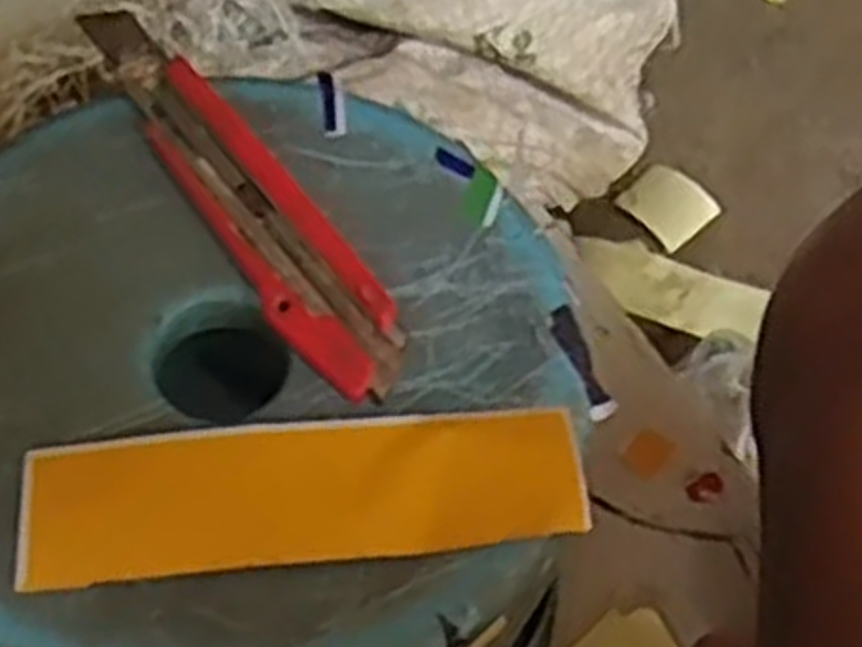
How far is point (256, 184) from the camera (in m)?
0.420
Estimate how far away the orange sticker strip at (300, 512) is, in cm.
37.5
